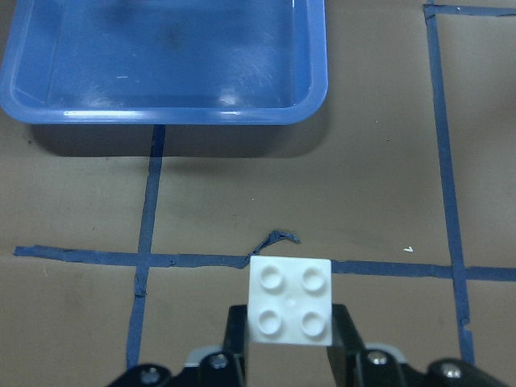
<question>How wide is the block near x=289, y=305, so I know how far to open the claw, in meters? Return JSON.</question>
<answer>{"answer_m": 0.031}</answer>
